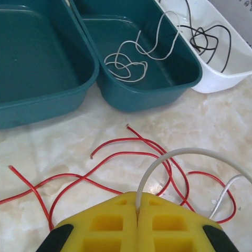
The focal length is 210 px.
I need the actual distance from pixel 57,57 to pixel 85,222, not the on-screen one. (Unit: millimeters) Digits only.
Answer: 307
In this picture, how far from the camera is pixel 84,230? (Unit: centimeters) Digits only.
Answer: 6.2
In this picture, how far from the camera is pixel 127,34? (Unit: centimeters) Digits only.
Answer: 40.5
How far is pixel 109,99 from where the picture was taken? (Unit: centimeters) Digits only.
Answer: 29.3
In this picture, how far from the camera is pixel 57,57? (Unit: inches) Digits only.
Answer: 12.8
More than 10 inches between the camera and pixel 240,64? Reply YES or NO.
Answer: YES
